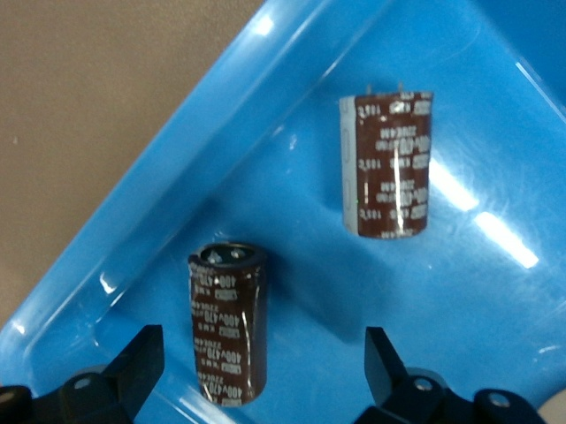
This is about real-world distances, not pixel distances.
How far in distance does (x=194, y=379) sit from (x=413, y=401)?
0.11 m

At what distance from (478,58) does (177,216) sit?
124 millimetres

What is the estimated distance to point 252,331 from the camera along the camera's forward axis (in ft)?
0.42

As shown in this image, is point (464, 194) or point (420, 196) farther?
point (464, 194)

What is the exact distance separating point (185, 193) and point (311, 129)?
52mm

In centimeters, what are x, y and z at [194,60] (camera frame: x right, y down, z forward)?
(-3.4, -5.8, 12.7)

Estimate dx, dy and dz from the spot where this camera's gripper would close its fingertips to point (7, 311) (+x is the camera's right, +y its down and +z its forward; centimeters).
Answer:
(-12.4, -1.6, 0.0)

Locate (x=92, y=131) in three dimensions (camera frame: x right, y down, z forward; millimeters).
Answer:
(-78, -34, 137)

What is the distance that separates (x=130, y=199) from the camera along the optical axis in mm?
110

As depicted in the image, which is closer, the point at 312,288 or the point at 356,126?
the point at 356,126

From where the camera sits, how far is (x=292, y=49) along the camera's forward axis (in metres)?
0.10

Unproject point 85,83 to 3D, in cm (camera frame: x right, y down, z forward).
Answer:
(-7.8, -5.2, 13.2)

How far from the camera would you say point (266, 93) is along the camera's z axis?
0.11 meters

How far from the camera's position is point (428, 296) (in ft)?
0.48

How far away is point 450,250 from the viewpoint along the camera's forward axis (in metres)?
0.14

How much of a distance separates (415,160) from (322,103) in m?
0.04

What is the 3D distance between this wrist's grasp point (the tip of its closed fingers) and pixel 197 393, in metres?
0.04

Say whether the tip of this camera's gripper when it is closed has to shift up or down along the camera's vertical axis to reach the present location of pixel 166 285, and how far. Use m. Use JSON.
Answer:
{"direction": "up", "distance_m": 0.031}

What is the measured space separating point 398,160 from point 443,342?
0.10 m

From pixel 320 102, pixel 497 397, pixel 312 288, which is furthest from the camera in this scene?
pixel 312 288

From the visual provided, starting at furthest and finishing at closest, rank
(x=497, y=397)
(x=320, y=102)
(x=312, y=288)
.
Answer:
(x=312, y=288), (x=320, y=102), (x=497, y=397)

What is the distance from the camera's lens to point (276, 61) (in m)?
0.10

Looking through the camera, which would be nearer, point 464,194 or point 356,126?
point 356,126

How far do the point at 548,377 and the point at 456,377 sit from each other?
40mm

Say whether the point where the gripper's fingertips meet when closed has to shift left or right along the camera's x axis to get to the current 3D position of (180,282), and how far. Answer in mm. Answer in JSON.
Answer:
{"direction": "left", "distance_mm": 36}

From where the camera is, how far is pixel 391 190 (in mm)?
107

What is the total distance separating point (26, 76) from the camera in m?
0.13
